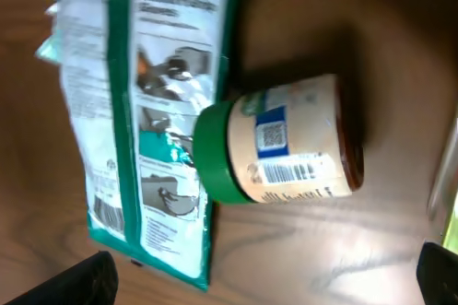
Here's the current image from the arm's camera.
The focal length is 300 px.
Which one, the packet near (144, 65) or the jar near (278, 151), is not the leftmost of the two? the jar
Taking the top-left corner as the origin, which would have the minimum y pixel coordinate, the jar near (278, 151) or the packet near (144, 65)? the packet
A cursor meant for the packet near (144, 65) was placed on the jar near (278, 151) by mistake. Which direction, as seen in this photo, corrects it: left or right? left
